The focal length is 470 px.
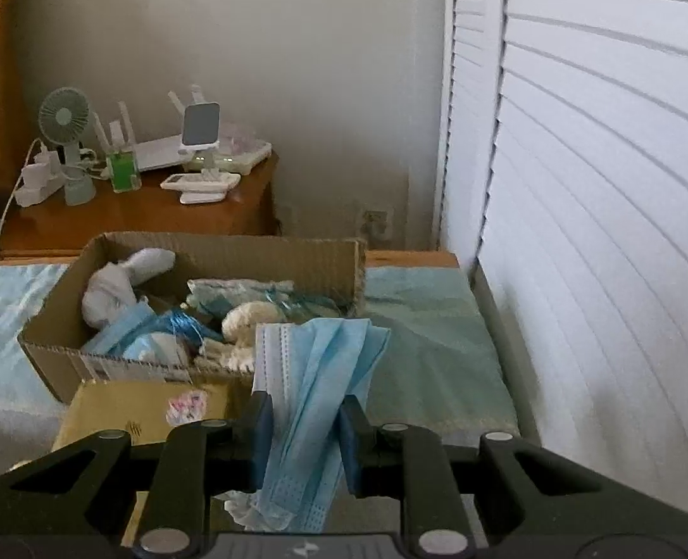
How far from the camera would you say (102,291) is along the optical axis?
0.339m

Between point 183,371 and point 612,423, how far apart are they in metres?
0.231

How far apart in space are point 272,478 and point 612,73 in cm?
24.1

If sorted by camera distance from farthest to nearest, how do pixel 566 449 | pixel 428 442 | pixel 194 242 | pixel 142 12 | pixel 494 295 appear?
1. pixel 142 12
2. pixel 494 295
3. pixel 194 242
4. pixel 566 449
5. pixel 428 442

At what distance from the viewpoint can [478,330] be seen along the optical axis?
374mm

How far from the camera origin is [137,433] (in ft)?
0.696

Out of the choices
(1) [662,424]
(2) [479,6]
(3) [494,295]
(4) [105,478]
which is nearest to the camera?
(4) [105,478]

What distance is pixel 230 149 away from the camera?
80.6cm

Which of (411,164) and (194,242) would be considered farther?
(411,164)

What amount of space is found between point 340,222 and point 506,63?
0.692m

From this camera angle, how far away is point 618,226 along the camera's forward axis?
207mm

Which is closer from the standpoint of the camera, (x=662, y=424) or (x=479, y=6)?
(x=662, y=424)

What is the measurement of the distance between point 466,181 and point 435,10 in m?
0.355

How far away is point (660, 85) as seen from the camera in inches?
6.22

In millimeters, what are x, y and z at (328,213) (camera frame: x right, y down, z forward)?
(-32, -145, 1026)

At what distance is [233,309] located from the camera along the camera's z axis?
1.069 ft

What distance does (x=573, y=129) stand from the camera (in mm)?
255

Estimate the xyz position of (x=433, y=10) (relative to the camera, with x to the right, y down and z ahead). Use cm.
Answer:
(17.5, -49.7, 76.4)

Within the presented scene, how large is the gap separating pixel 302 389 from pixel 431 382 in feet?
0.622

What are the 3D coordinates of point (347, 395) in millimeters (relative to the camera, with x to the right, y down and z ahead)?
(1, 37, 149)

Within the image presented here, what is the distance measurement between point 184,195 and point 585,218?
631 millimetres

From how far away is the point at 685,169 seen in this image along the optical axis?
14.9 cm

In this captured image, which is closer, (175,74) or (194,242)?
(194,242)
